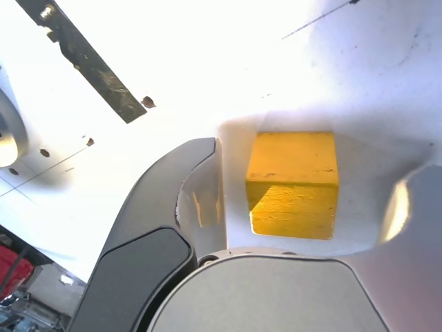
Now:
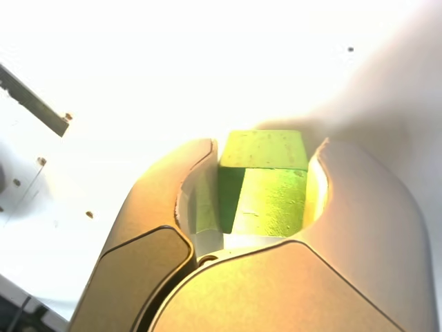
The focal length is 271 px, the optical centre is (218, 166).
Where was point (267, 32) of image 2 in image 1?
out of view
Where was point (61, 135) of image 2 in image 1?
[128, 121]
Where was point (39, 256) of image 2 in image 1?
[54, 223]
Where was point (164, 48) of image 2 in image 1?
[342, 67]
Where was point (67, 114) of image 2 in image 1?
[146, 99]
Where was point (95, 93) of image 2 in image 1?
[204, 89]
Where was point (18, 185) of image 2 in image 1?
[46, 155]
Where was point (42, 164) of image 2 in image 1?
[88, 145]
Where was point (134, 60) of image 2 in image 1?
[287, 67]
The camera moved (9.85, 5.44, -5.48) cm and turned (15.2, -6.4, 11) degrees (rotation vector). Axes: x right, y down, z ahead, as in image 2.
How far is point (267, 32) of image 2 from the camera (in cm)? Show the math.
Same point in image 1: out of view, so can't triangulate
Depth ≈ 16.0 cm
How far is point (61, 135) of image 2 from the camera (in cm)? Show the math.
Same point in image 1: (128, 121)
Lens distortion: small
Corrected for the turn = (128, 121) rotated by (-15.2, 6.4, -11) degrees = (161, 208)
Parallax in x = 161 - 61 = 100 px
Pixels from centre = 161 - 218 = -57 px
Depth = (focal length * move right - pixels from centre * move ahead) / parallax = (271 * 9.85 - (-57) * (-5.48)) / 100 = (2669.35 - 312.36) / 100 = 2356.99 / 100 = 23.6 cm
